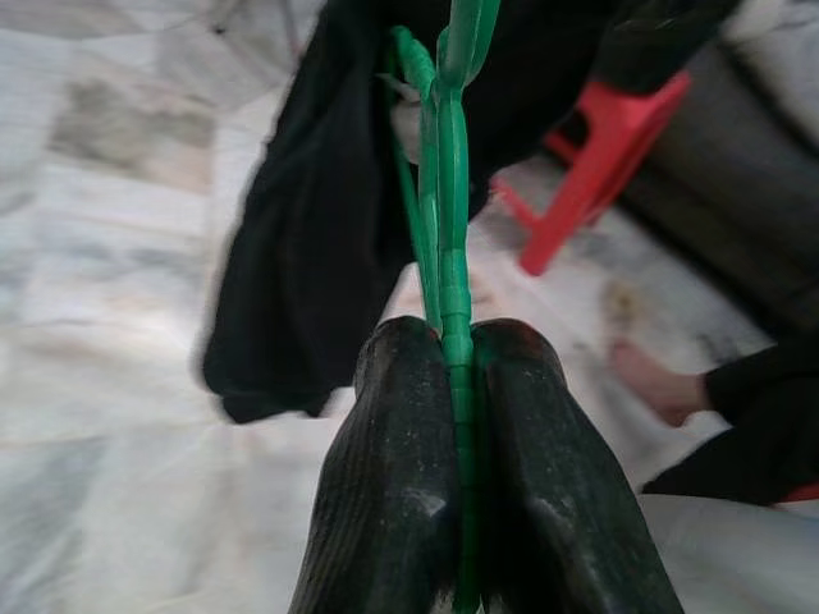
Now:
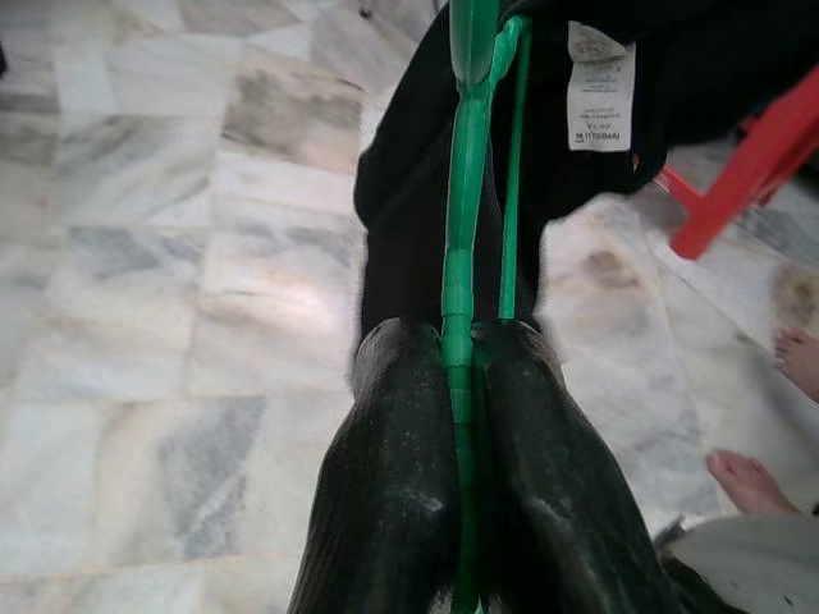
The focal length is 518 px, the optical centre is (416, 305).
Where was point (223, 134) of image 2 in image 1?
[51, 146]
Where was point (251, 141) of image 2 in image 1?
[86, 154]
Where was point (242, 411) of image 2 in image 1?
[76, 455]
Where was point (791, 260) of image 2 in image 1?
[614, 276]
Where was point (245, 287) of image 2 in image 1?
[79, 315]
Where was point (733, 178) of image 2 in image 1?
[565, 204]
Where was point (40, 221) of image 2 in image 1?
out of view
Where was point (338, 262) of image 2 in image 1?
[190, 286]
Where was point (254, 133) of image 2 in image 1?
[89, 146]
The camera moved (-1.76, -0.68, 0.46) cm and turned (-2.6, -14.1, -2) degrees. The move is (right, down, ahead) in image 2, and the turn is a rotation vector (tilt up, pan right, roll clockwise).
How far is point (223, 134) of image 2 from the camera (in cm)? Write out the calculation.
In image 1: (51, 146)
Lens distortion: small
With the camera's turn undone = (51, 146) rotated by (2.6, 14.1, 2) degrees = (218, 132)
Disparity in x = 218 - 223 = -5 px, too small to triangulate
Estimated depth ~ 118.2 cm
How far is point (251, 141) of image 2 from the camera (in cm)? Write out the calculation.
In image 1: (86, 154)
Lens distortion: small
With the camera's turn undone = (86, 154) rotated by (2.6, 14.1, 2) degrees = (246, 138)
Disparity in x = 246 - 251 = -5 px, too small to triangulate
Estimated depth ~ 118.2 cm
